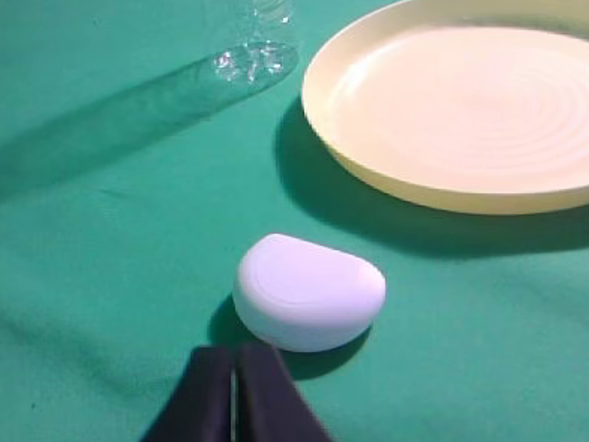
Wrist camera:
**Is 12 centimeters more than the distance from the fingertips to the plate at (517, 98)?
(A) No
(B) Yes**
A

